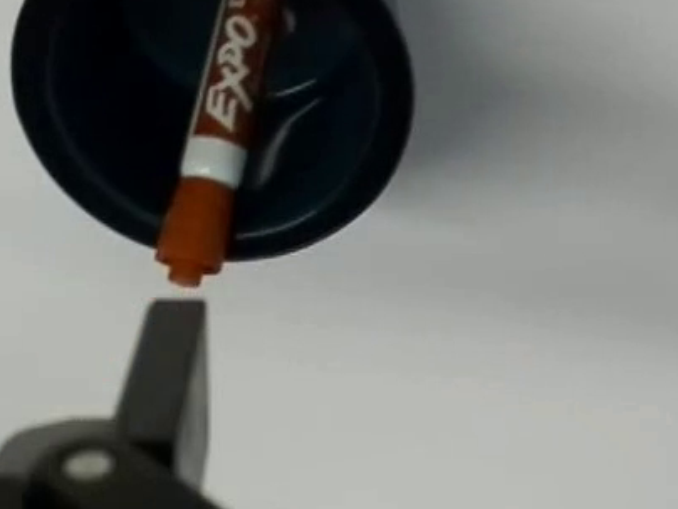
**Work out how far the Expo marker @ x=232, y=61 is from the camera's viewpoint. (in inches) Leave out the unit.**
13.2

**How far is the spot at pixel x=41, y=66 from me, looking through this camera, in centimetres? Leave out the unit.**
31.4

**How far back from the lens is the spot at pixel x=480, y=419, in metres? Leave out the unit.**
0.495

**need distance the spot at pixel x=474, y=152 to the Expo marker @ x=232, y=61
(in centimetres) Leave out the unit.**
12.0

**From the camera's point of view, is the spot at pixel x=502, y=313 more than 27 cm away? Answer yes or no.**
yes

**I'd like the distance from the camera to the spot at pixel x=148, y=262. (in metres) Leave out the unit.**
0.459

